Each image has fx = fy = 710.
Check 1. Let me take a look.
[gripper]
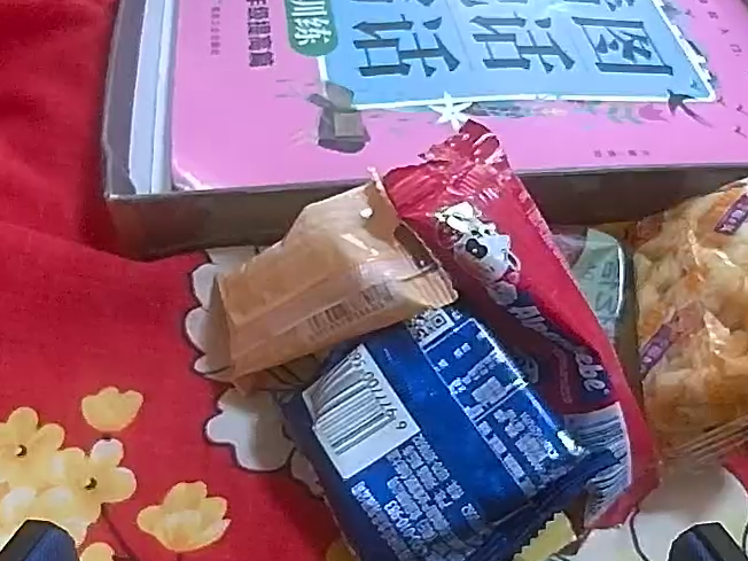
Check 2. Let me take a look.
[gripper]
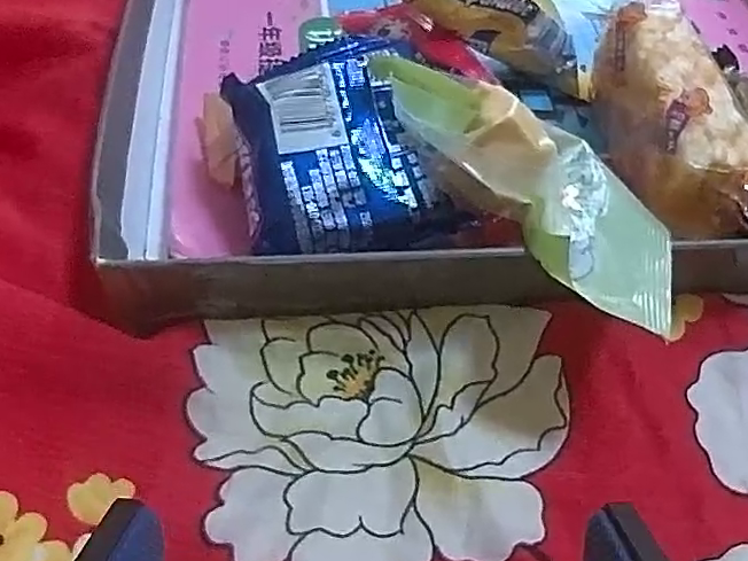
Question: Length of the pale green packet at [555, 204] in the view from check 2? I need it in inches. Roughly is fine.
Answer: 4 in or so.

